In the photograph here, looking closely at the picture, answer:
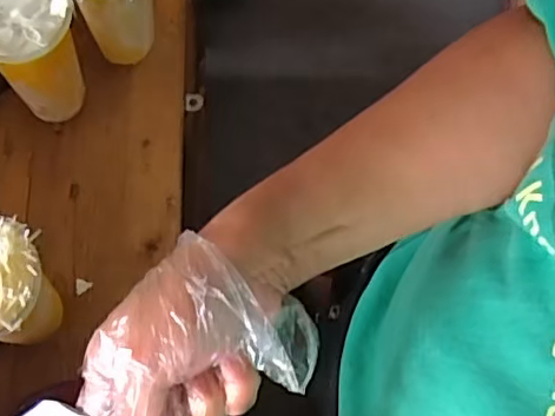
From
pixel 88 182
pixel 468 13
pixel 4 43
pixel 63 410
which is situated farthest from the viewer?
pixel 468 13

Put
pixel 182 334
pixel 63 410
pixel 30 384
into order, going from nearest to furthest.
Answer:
1. pixel 182 334
2. pixel 63 410
3. pixel 30 384

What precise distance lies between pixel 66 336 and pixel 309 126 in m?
0.896

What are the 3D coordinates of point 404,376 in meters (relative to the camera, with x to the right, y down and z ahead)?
(0.069, 0.093, 0.382)

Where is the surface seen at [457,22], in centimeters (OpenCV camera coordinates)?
(46.1, -48.2, 184.1)

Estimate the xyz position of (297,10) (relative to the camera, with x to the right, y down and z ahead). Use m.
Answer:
(0.048, -0.545, 1.889)

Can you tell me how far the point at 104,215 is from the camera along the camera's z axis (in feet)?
2.106

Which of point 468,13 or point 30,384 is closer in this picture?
point 30,384

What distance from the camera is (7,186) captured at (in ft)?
2.077

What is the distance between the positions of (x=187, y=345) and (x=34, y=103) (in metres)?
0.405

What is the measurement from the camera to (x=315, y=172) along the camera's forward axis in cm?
35.2

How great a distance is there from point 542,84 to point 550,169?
8.7cm

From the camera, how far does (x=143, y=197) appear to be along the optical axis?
65.0cm

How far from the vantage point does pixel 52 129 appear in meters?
0.669

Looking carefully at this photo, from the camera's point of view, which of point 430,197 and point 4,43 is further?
point 4,43

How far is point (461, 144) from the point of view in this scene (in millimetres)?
357

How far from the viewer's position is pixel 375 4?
6.327 ft

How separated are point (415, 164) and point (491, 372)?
0.107 m

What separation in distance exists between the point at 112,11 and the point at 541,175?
0.417 m

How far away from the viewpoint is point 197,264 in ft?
1.009

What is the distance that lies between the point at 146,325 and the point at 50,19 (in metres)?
0.340

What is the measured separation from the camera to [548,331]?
0.306 metres

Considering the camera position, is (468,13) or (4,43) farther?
(468,13)
